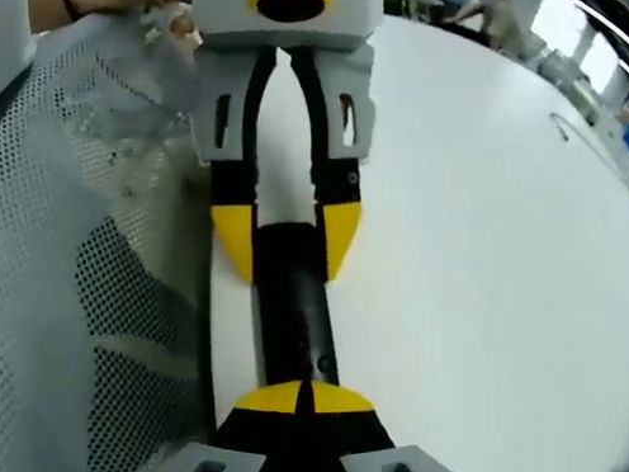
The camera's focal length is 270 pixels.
- pixel (242,330) camera range: 0.144 m
- distance from camera to pixel (411,55): 0.374 m
- camera depth of pixel (308,99): 0.129 m
- camera-to-pixel (324,319) distance: 0.138 m
- farthest of pixel (97,350) and pixel (457,310): pixel (457,310)
- d(pixel (457,310), pixel (486,391)): 0.065 m
- distance from camera to pixel (486,391): 0.134 m
- real distance pixel (308,99) to pixel (411,55): 0.391 m
